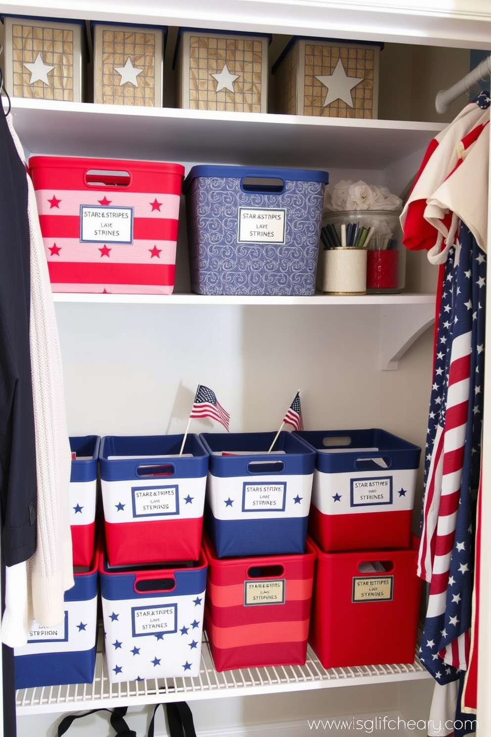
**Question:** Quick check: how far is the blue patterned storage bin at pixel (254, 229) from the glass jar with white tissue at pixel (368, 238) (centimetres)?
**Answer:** 27.0

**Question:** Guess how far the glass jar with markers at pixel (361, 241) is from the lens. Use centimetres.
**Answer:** 215.3

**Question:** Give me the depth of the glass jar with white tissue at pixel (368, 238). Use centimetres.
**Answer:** 216.7

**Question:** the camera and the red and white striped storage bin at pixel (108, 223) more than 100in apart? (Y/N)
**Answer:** N

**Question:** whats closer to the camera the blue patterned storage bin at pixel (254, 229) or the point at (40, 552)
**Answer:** point at (40, 552)

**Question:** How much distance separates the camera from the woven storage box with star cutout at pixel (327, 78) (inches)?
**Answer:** 83.2

